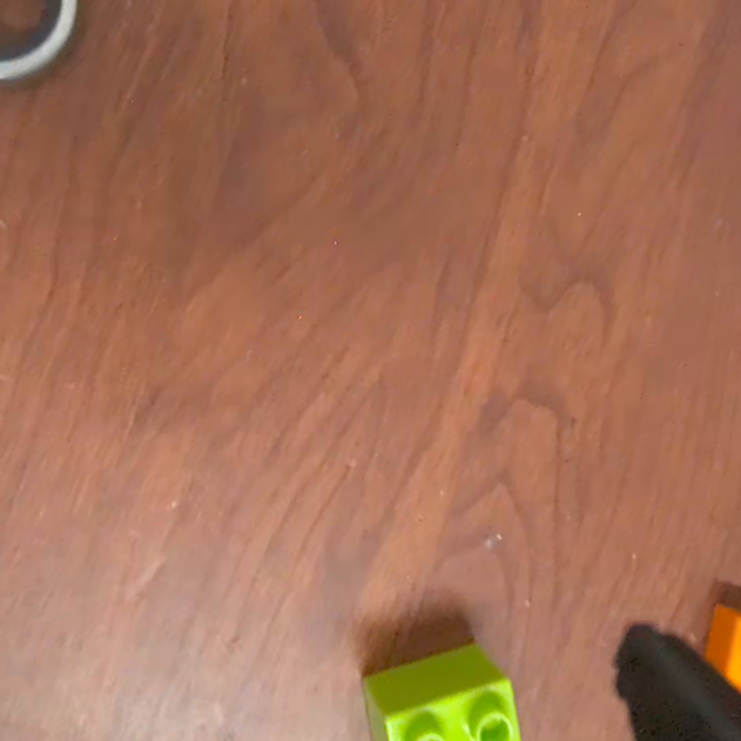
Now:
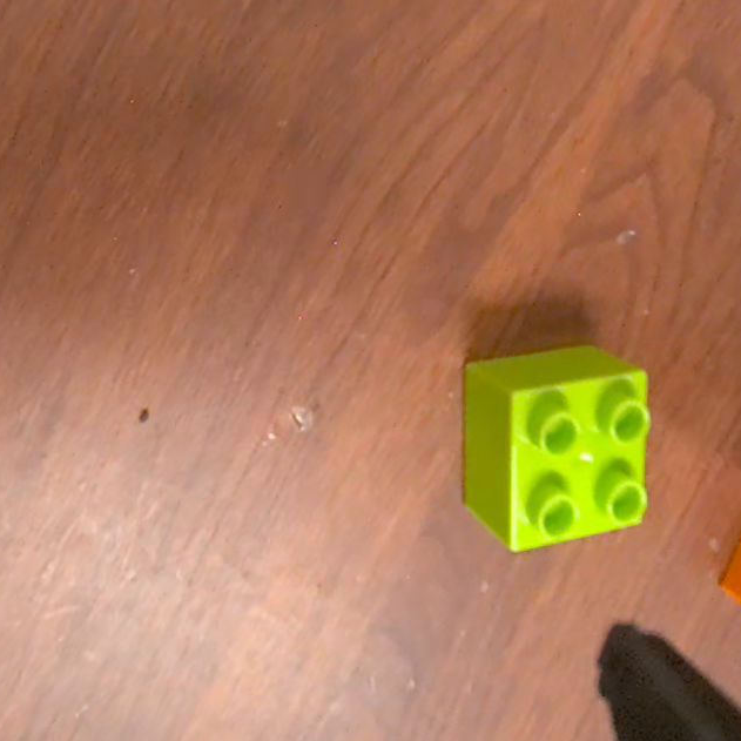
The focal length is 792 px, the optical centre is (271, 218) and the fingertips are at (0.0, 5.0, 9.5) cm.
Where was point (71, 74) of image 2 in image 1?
[0, 502]
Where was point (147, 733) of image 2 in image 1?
out of view
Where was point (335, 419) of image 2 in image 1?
out of view
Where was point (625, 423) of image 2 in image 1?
[490, 734]
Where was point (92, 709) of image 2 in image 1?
out of view
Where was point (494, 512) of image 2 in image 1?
out of view
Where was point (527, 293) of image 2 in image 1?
[410, 606]
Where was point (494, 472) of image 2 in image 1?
out of view
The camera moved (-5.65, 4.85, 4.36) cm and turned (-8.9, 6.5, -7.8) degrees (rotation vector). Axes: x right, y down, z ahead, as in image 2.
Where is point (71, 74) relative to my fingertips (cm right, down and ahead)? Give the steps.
Match in image 1: (0, 502)
Lens distortion: small, but non-square pixels can throw off triangulation
Depth: about 14.5 cm
Right of the camera = (x - centre x) * depth / focal length = (71 - 271) * 14.5 / 792 = -3.7 cm
Down from the camera = (y - centre y) * depth / focal length = (74 - 218) * 14.5 / 792 = -2.6 cm
From the fingertips = (right, down, depth) - fingertips = (-3.7, -2.6, 14.5) - (0.0, 5.0, 9.5) = (-3.7, -7.6, 5.0) cm
If I closed now, would that point be between the fingertips? no
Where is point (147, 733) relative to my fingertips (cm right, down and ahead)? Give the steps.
Match in image 1: out of view, so can't triangulate
Depth: about 16.6 cm
Right of the camera: about -2.6 cm
Down from the camera: about 10.1 cm
From the fingertips = (right, down, depth) - fingertips = (-2.6, 10.1, 16.6) - (0.0, 5.0, 9.5) = (-2.6, 5.1, 7.1) cm
If I closed now, would that point be between the fingertips? no
